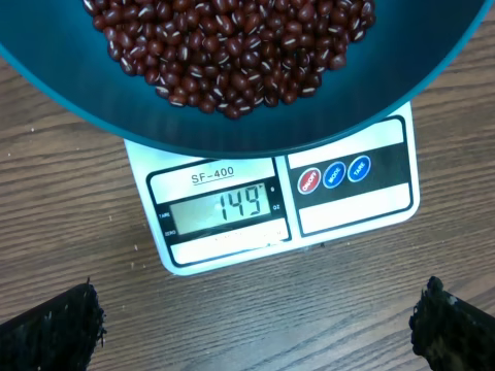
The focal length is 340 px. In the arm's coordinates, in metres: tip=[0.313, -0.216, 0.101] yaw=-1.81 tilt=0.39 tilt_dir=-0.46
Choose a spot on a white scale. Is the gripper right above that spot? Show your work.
White scale: at (237, 210)
Spot straight below the gripper: (248, 233)
Offset right in the image ≈ -0.006 m
Offset up in the image ≈ 0.014 m
Image right, in the arm's axes = (cos(yaw), sin(yaw)) = (cos(-1.81), sin(-1.81)) = (-0.237, -0.972)
Image up, in the arm's axes = (-sin(yaw), cos(yaw)) = (0.972, -0.237)
Move = offset right · image right + offset up · image up = -0.006 · (-0.237, -0.972) + 0.014 · (0.972, -0.237) = (0.015, 0.003) m
Goal = tip + move = (0.313, -0.216) + (0.015, 0.003) = (0.328, -0.213) m
Length of the move = √(0.015² + 0.003²) = 0.015 m
Lined up (within 0.02 m)? 0.015 < 0.02, so yes
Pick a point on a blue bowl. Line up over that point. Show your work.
Blue bowl: at (40, 31)
Spot straight below the gripper: (248, 233)
Offset right in the image ≈ -0.072 m
Offset up in the image ≈ 0.083 m
Image right, in the arm's axes = (cos(yaw), sin(yaw)) = (cos(-1.81), sin(-1.81)) = (-0.237, -0.972)
Image up, in the arm's axes = (-sin(yaw), cos(yaw)) = (0.972, -0.237)
Move = offset right · image right + offset up · image up = -0.072 · (-0.237, -0.972) + 0.083 · (0.972, -0.237) = (0.098, 0.050) m
Goal = tip + move = (0.313, -0.216) + (0.098, 0.050) = (0.411, -0.166) m
Length of the move = √(0.098² + 0.050²) = 0.110 m
Lined up to begin with (within 0.02 m)? 0.110 ≥ 0.02, so no
